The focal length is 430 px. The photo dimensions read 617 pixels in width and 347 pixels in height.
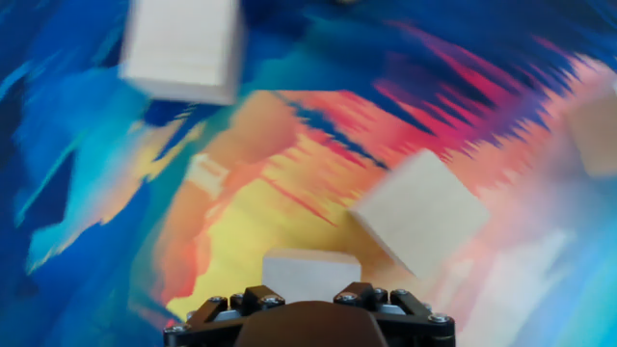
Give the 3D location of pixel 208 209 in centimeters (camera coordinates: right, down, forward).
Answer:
(-7.8, 2.3, 32.7)

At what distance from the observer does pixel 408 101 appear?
33.5 centimetres

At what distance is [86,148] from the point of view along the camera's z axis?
1.074ft

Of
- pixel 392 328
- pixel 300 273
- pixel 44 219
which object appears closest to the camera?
pixel 392 328

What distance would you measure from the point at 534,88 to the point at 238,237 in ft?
0.832

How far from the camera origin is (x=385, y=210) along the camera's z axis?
10.70 inches

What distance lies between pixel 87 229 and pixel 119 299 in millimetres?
57

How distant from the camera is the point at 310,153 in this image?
332mm

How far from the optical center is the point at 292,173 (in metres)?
0.330

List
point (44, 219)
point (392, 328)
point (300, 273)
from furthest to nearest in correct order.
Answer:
point (44, 219) → point (300, 273) → point (392, 328)

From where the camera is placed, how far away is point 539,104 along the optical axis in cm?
33.6

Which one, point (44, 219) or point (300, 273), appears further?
point (44, 219)

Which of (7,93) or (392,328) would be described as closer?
(392,328)

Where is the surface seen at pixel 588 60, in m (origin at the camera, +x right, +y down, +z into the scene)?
(0.214, -0.093, 0.338)

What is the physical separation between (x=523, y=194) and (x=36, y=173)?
367mm

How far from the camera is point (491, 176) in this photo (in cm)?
33.3

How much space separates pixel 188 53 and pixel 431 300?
0.244 meters

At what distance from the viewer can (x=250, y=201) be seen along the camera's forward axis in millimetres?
328

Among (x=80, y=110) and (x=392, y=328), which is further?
(x=80, y=110)

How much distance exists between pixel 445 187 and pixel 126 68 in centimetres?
21.3

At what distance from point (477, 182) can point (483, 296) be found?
0.086 m

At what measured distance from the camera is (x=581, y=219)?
0.333 metres

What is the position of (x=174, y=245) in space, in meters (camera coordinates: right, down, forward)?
(-0.102, 0.049, 0.325)
